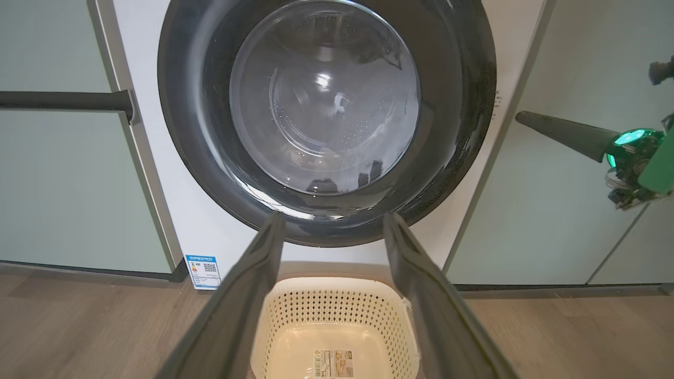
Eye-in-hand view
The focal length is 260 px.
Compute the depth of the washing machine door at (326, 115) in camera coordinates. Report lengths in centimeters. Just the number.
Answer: 42.6
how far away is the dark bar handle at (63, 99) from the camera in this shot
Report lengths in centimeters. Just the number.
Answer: 38.7
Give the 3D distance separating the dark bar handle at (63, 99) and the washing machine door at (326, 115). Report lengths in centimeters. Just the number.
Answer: 41.6
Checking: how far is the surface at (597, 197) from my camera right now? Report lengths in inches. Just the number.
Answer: 19.8
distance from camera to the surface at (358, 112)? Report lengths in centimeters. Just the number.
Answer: 41.7
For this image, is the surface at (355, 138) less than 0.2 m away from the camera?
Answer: No.
